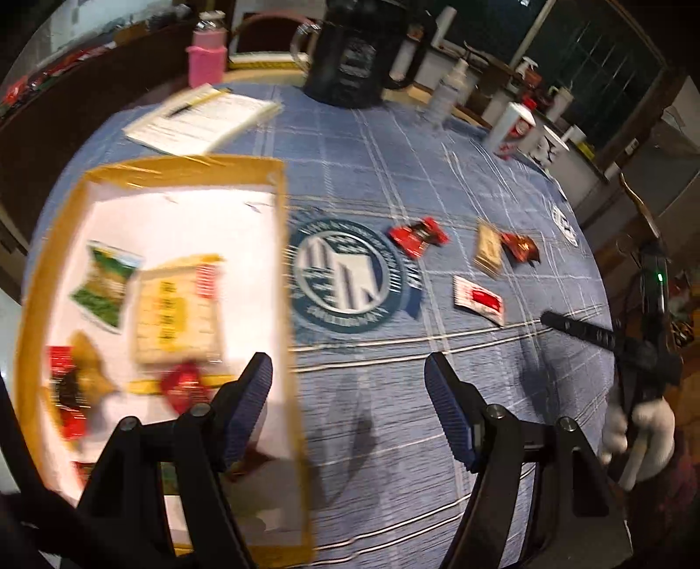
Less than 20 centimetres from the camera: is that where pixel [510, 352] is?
No.

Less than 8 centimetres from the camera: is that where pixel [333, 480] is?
No.

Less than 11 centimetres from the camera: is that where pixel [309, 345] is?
No.

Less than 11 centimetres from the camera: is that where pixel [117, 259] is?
No.

